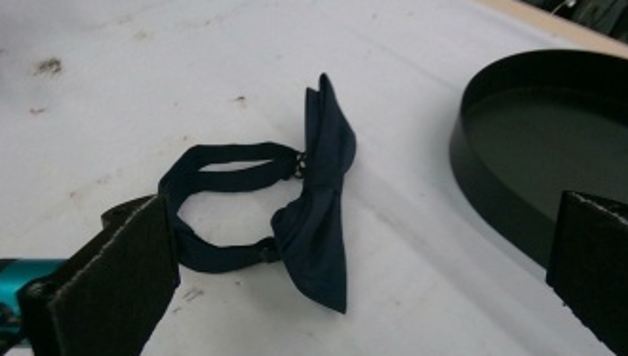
In camera coordinates, the surface at 463,332 has a depth of seventeen centimetres.
The 3D distance between the surface at 491,294 and the surface at 569,330 comes to three centimetres.
The depth at the surface at 147,299 is eight centimetres.
Comparing how far the surface at 282,23 and the surface at 566,320 are from the camera, the nearer is the surface at 566,320.
